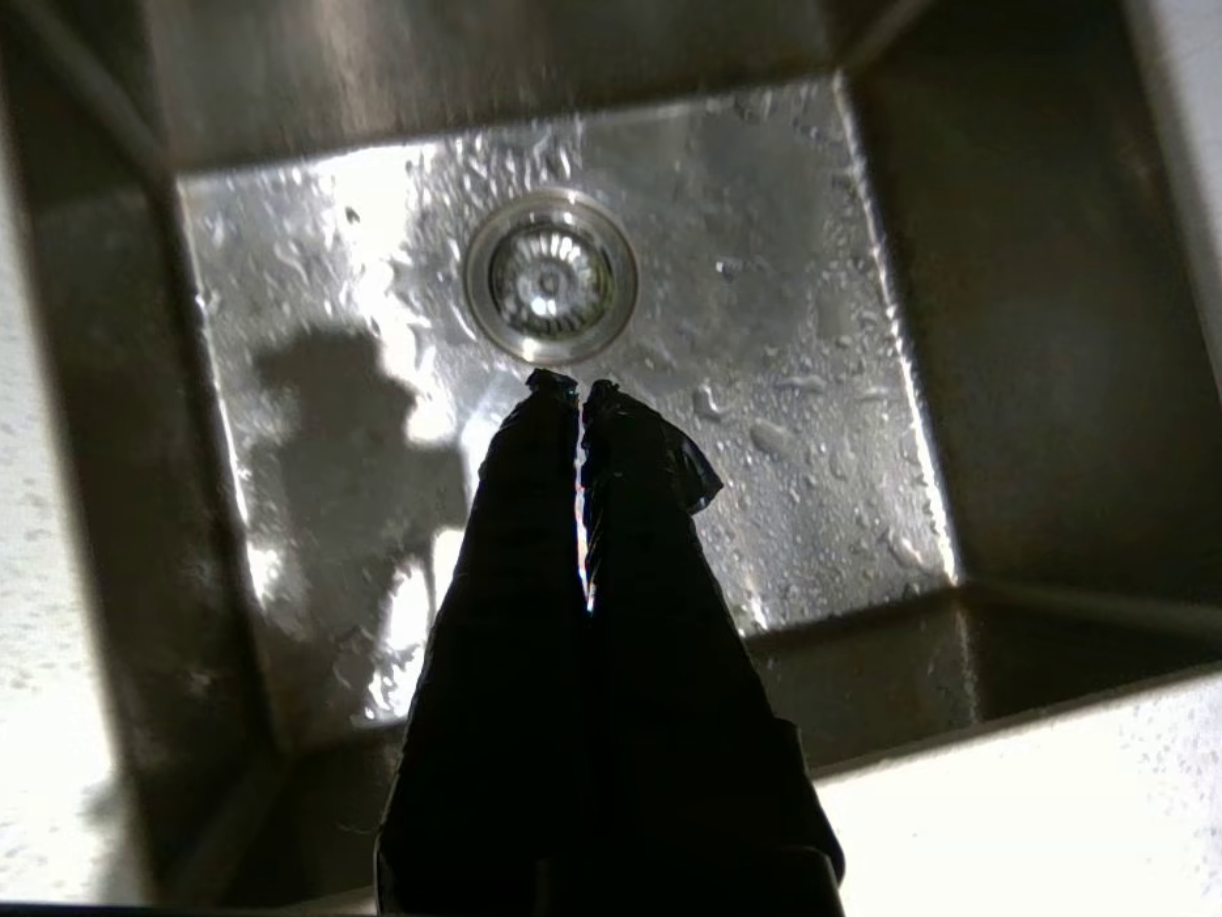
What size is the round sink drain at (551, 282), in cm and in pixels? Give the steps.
Physical size ≈ 11.7 cm
Opposite edges: (518, 199), (582, 358)
Size in pixels = √((582 − 518)² + (358 − 199)²) = 171 px
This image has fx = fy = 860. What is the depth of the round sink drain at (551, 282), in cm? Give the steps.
Distance = focal length × physical size ÷ size in pixels = 860 × 11.7 ÷ 171 = 58.8 cm
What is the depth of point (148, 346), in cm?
47.4
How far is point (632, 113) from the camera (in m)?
0.587
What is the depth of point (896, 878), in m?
0.349
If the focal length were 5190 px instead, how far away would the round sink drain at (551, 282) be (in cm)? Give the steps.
Distance = focal length × physical size ÷ size in pixels = 5190 × 11.7 ÷ 171 = 355.1 cm
